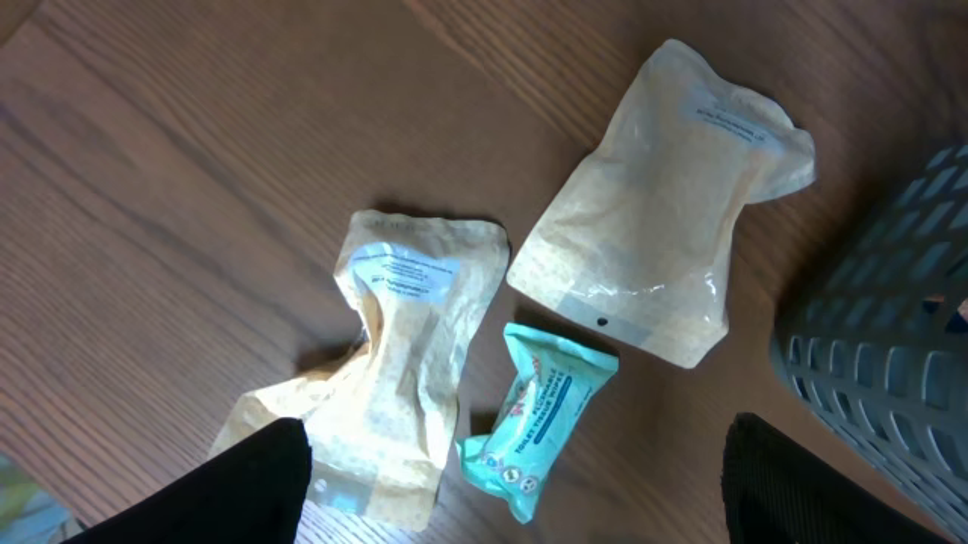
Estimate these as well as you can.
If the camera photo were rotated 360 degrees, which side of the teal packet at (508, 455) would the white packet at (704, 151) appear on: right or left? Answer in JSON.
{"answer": "right"}
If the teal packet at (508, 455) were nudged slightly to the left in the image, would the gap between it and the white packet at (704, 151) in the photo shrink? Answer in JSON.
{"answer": "no"}
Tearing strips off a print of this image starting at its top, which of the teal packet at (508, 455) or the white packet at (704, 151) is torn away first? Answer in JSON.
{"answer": "the white packet"}
